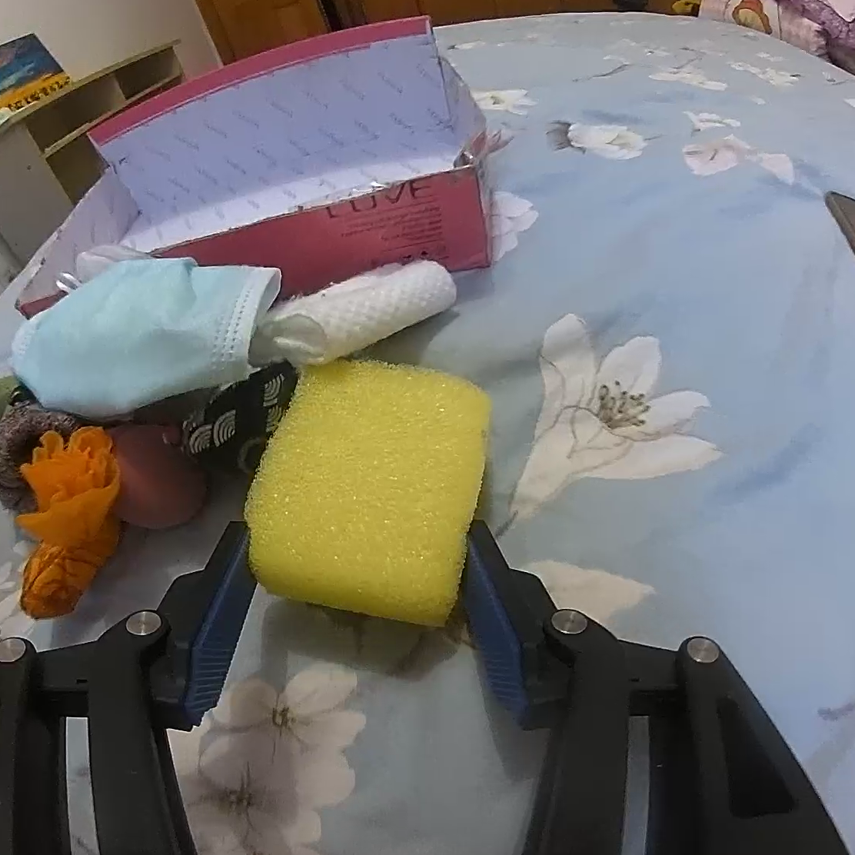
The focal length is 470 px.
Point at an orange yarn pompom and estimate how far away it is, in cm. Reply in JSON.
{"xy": [68, 510], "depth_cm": 12.0}
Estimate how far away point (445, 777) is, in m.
0.089
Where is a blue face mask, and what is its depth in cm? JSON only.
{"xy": [137, 341], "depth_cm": 13.7}
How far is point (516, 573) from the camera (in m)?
0.091
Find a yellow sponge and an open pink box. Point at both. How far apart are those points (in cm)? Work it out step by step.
Yellow sponge: pixel (367, 479), depth ≈ 11.8 cm
Open pink box: pixel (406, 233), depth ≈ 19.1 cm
Offset across the image ≈ 9.4 cm
Depth offset = 19.1 − 11.8 = 7.3 cm
Distance = √(offset across the image² + depth offset²) = √(9.4² + 7.3²) = 11.9 cm
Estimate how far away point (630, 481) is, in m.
0.122
